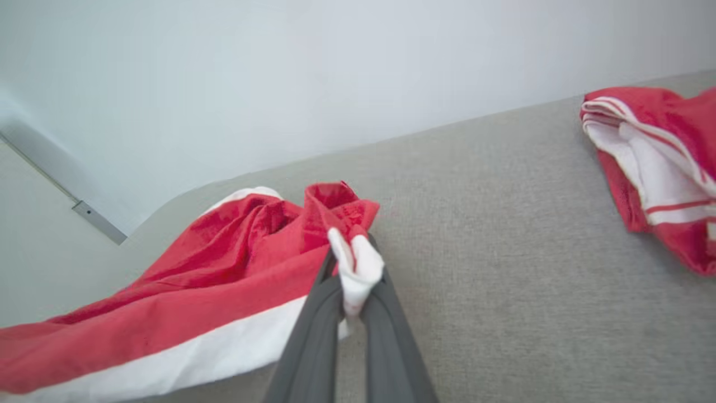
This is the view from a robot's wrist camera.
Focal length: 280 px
Prompt: For my depth test, please say which of pixel 251,149 and pixel 509,42 is the farther object.
Response: pixel 251,149

Prompt: Roughly how far is pixel 655,68 from pixel 251,149 in the actual scene? Answer in inches. A rough figure will do.
Response: 33 inches

Prompt: Which is the closer of the two, pixel 655,68 or pixel 434,171?
Response: pixel 434,171

